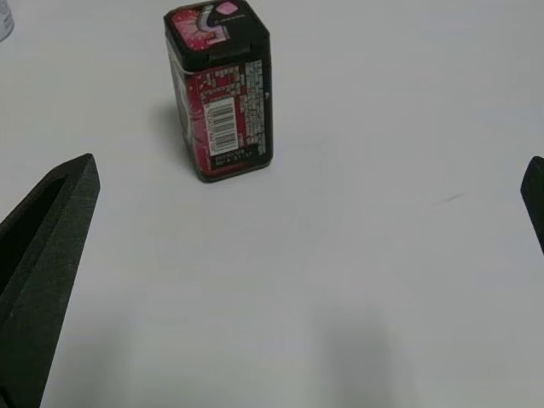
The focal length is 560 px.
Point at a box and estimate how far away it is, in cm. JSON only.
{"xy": [217, 34], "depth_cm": 24.8}
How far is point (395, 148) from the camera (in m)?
0.320
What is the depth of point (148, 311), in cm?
24.4
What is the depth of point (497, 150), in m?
0.319
